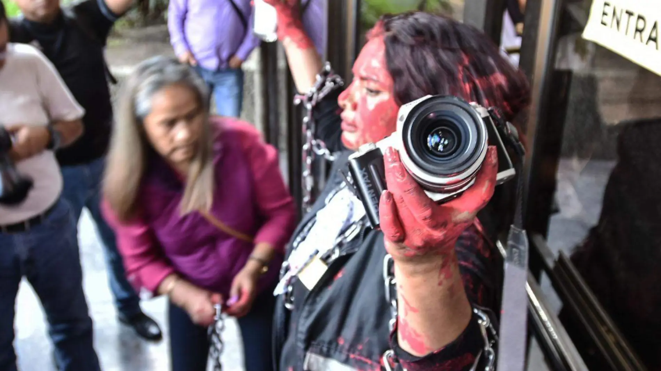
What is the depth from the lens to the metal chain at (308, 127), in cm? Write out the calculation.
Edges: (325, 63), (307, 211)
True size parallel to the image plane: about 37.0 cm
Size in the image = sqrt((325 - 307)^2 + (211 - 63)^2) = 149 px
Focal length: about 490 px
Depth = focal length * true size / size in the image = 490 * 37.0 / 149 = 121.7 cm
